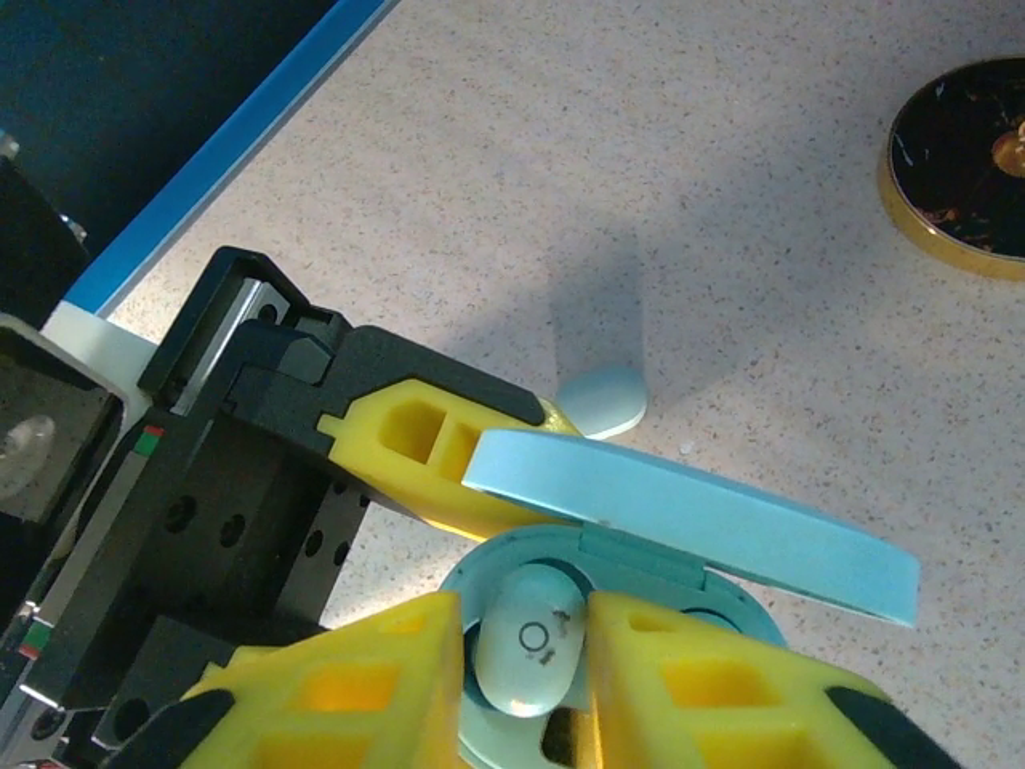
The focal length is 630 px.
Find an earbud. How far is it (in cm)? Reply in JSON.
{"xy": [529, 649], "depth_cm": 8.7}
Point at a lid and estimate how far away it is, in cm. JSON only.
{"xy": [763, 537], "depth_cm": 7.0}
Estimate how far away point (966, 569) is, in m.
0.34
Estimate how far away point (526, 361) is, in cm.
43.7
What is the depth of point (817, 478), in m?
0.37
